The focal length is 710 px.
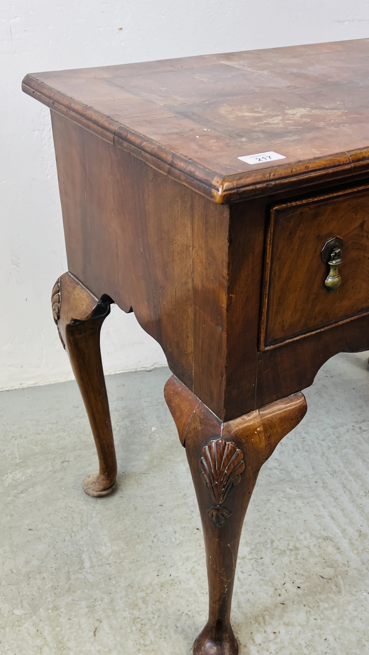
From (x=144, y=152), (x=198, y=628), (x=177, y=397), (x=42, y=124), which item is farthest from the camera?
(x=42, y=124)

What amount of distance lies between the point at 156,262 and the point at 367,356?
128cm

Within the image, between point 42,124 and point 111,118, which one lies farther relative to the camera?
point 42,124

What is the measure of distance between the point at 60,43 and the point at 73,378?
867 millimetres

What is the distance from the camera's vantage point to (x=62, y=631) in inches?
49.4

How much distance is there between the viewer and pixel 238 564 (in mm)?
1392

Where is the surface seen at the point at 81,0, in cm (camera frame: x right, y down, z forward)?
(-23, -72, 159)

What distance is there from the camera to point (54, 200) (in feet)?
5.81

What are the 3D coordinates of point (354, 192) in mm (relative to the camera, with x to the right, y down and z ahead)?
(211, -168, 878)

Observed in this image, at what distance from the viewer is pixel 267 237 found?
827 mm

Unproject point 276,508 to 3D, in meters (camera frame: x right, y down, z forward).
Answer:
(0.20, 0.40, 1.53)

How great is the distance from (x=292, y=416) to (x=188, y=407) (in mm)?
147

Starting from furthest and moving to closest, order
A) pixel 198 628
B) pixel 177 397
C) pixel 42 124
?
pixel 42 124 → pixel 198 628 → pixel 177 397

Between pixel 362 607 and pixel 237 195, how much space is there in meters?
0.91

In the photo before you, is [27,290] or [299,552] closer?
[299,552]

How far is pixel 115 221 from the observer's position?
1.07 meters

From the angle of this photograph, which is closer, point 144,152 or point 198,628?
point 144,152

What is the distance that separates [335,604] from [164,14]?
135 cm

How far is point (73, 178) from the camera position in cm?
118

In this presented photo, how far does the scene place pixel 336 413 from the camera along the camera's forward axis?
1.84 m

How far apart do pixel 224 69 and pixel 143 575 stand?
3.15 feet

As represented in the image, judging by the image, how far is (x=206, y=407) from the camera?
971 mm

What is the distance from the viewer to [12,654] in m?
1.22
